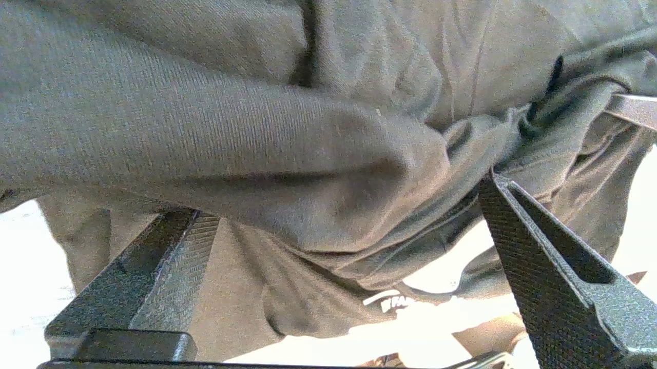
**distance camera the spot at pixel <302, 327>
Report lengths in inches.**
8.3 inches.

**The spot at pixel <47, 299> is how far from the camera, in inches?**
5.9 inches.

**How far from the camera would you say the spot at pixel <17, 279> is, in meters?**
0.141 meters.

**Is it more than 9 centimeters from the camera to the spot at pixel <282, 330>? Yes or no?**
Yes.

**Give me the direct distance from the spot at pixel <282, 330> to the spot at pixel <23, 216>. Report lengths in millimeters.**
147 millimeters.

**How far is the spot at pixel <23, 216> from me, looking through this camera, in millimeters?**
132 millimeters.

